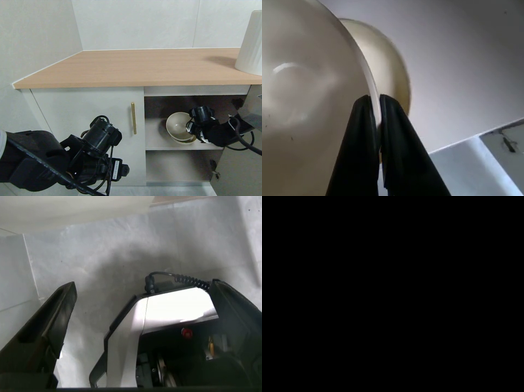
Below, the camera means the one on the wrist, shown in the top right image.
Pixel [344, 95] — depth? about 6.1in
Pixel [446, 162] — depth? about 23.5in
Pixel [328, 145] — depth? about 6.3in
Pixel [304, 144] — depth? about 6.4in
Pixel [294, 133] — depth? about 6.5in
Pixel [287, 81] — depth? about 6.5in
